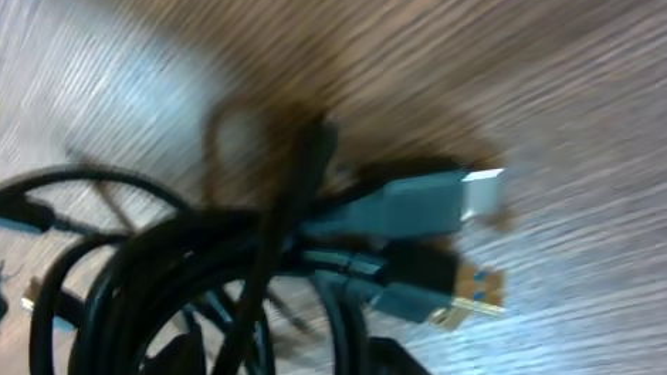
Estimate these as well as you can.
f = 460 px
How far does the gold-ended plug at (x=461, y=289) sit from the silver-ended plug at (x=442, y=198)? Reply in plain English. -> I get 26 mm.
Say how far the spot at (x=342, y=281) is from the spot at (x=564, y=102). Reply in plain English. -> I get 74 mm.
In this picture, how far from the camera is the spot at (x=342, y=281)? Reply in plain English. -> 137 mm or so.
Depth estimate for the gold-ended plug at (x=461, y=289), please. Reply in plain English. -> Its depth is about 128 mm.
